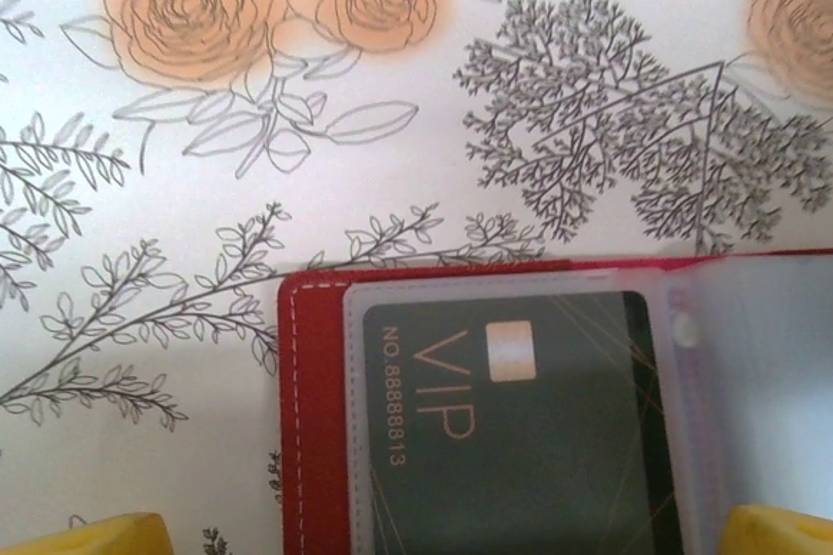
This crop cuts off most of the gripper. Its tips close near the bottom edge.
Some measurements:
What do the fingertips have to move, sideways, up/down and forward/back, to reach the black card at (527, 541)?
Right: 1.4 centimetres, then down: 0.3 centimetres, then forward: 0.2 centimetres
